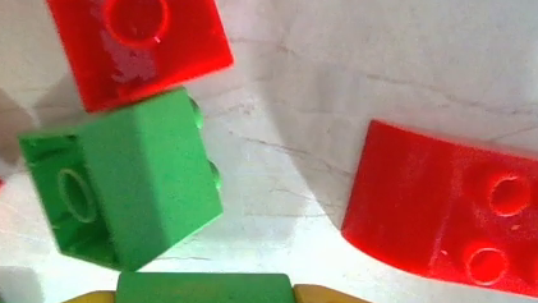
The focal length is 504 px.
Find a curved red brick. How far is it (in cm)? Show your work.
Location: (472, 221)
Opposite edges: (456, 283), (487, 149)
Size in pixels = sqrt((487 - 456)**2 + (283 - 149)**2) = 138 px
Physical size ~ 3.1 cm
Depth = focal length * physical size / size in pixels = 504 * 3.1 / 138 = 11.3 cm
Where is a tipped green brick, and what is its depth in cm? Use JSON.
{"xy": [133, 190], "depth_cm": 10.3}
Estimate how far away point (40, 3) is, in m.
0.121
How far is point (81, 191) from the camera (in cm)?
11.3
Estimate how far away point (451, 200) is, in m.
0.110
